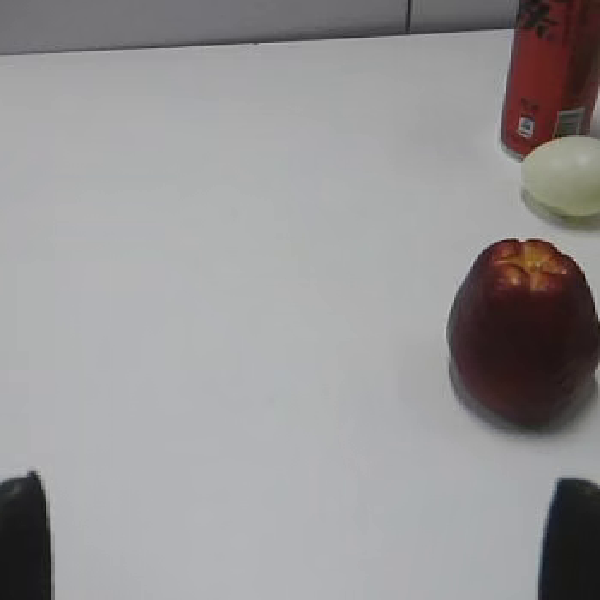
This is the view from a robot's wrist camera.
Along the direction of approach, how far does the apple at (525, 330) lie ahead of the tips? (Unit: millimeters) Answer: ~250 mm
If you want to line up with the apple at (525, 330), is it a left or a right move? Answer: Right
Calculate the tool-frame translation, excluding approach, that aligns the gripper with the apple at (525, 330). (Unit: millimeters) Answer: Right by 108 mm / down by 69 mm
